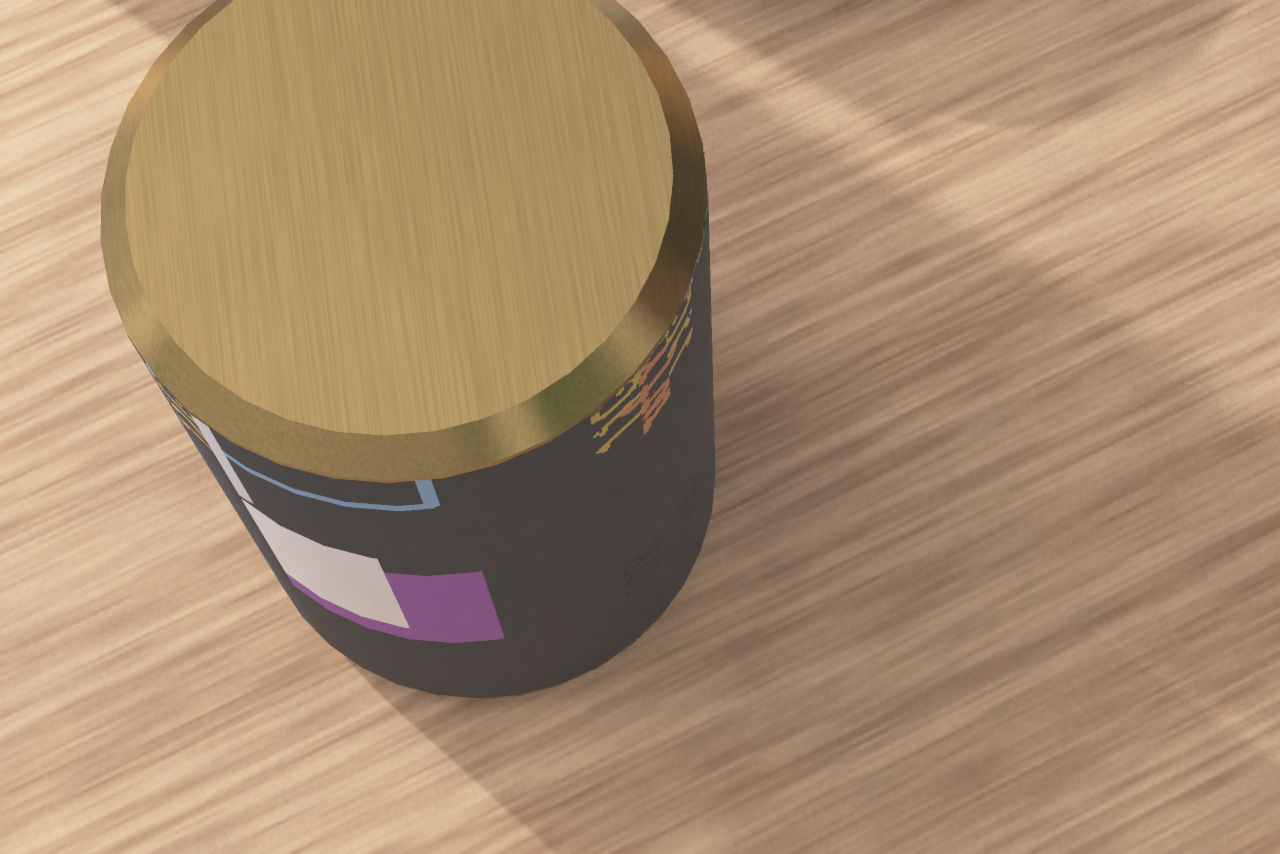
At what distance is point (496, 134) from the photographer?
0.283 metres

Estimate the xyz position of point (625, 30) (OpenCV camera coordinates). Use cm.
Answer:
(-0.2, -4.9, 28.8)

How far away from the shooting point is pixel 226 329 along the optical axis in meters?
0.275

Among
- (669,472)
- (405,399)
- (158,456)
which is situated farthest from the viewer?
(158,456)

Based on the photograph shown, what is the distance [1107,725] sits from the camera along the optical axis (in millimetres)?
365

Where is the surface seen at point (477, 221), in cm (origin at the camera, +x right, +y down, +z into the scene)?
(-1.9, -2.4, 27.8)

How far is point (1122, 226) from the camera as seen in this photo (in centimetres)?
39.6

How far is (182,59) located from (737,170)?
0.136m

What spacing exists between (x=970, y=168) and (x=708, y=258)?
11.6cm

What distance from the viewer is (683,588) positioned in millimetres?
376

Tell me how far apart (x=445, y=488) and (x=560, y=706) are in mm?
102

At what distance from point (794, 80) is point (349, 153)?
5.63 inches

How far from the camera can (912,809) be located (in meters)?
0.362

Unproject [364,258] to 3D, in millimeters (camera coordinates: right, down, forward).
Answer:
(-33, -20, 277)

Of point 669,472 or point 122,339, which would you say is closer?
point 669,472

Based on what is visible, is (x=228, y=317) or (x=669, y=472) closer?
(x=228, y=317)

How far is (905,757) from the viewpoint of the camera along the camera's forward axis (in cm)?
36.5

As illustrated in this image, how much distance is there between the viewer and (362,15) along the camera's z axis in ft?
0.949

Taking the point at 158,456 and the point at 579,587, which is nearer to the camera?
the point at 579,587

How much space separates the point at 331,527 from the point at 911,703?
4.52 inches

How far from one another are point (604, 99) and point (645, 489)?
5.6 cm

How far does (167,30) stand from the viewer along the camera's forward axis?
41.7 centimetres

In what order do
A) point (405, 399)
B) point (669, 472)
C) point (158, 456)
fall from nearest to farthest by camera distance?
point (405, 399) < point (669, 472) < point (158, 456)
